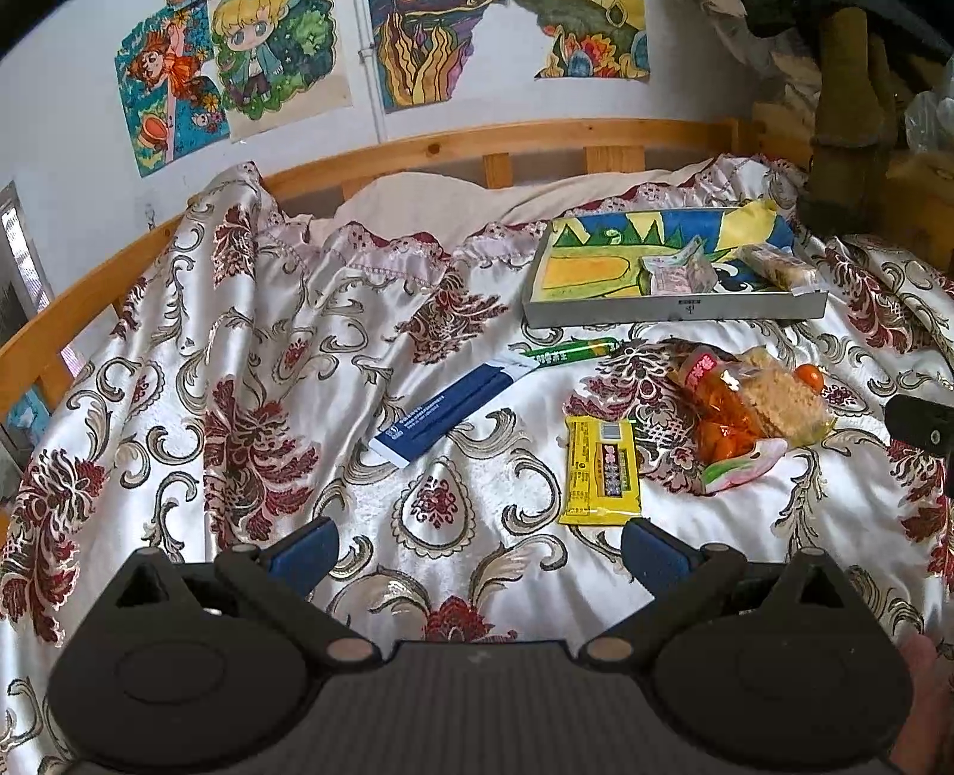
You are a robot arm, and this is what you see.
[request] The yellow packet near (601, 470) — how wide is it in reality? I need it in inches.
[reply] 2.0 inches
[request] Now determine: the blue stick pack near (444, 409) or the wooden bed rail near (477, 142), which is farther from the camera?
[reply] The wooden bed rail
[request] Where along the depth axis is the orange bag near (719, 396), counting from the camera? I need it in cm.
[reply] 30.3 centimetres
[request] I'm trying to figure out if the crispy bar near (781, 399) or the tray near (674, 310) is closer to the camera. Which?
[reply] The crispy bar
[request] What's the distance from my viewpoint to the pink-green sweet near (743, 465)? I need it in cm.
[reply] 26.2 centimetres
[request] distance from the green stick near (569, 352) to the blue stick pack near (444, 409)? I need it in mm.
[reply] 140 millimetres
